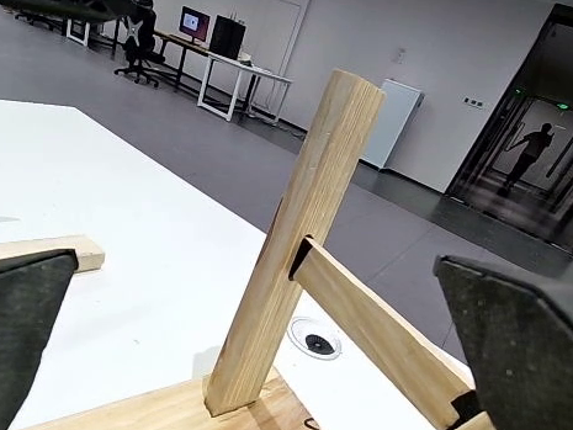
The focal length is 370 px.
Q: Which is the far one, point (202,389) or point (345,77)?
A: Point (202,389).
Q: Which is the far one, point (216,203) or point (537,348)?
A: Point (216,203).
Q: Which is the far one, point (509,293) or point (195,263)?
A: Point (195,263).
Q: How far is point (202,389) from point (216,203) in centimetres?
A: 37.9 cm.
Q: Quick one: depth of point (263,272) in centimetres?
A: 21.9 cm.
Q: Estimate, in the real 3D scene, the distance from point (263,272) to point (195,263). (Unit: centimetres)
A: 21.4 cm.
